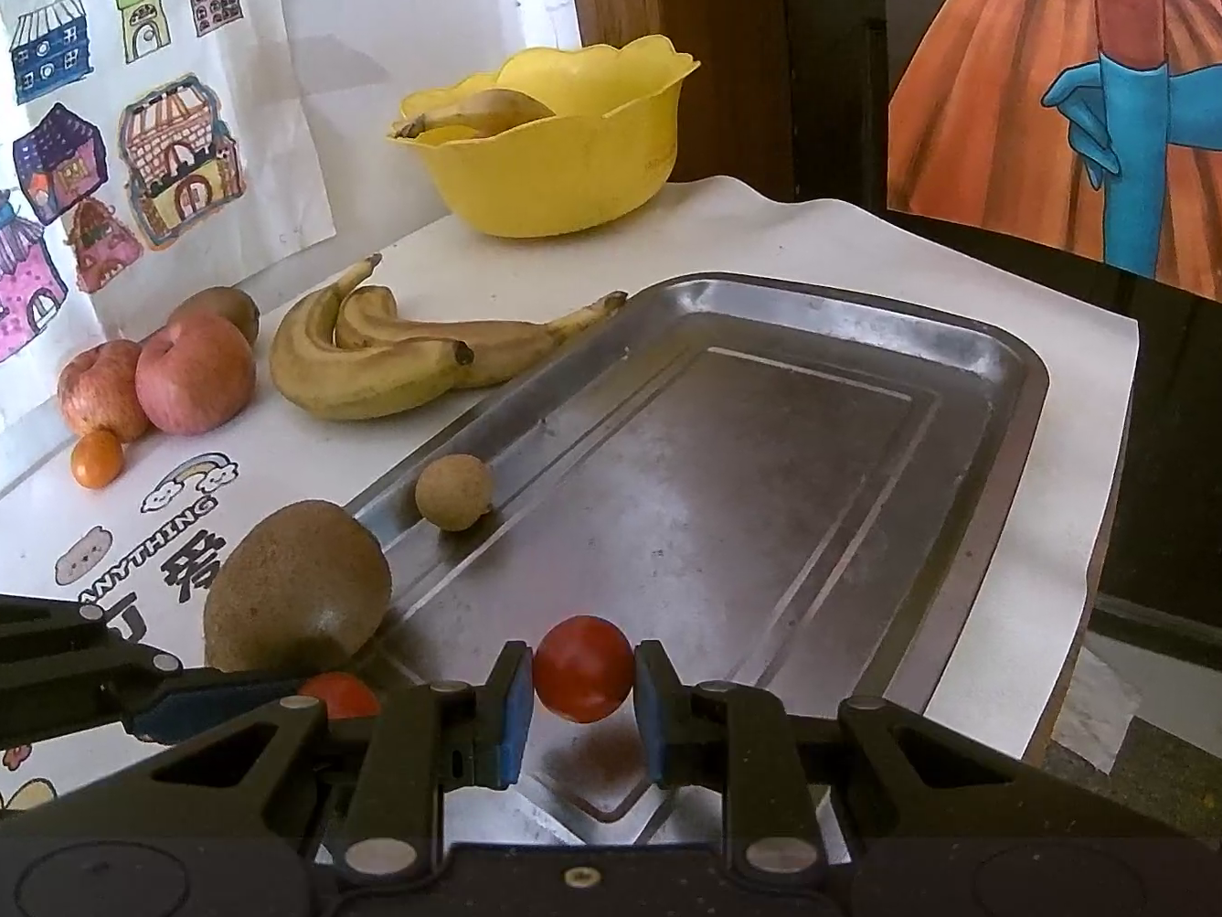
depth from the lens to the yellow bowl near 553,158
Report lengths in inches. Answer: 14.4 inches
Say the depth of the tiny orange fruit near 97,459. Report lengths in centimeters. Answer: 30.6 centimeters
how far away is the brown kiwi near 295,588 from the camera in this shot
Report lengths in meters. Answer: 0.184 meters
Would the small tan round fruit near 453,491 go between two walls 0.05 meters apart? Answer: yes
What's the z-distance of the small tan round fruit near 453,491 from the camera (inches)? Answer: 9.3 inches
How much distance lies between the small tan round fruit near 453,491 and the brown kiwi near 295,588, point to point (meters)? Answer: 0.070 meters
